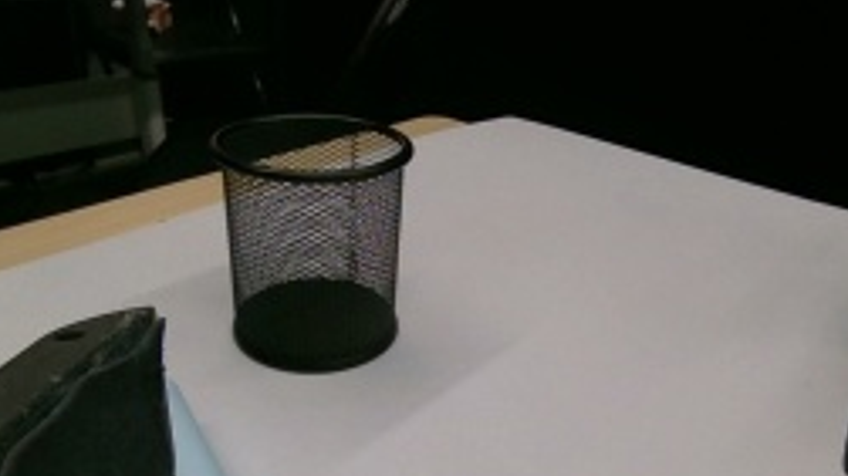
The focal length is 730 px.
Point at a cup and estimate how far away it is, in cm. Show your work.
Position in the image: (329, 305)
Endpoints: (310, 116), (310, 369)
Apparent span = 369 − 116 = 253 px
Actual span ≈ 12.6 cm
Distance from the camera = focal length × actual span / apparent span = 730 × 12.6 / 253 = 36.4 cm
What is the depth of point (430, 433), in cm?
31.6
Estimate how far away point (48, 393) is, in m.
0.07
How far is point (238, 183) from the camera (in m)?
0.31
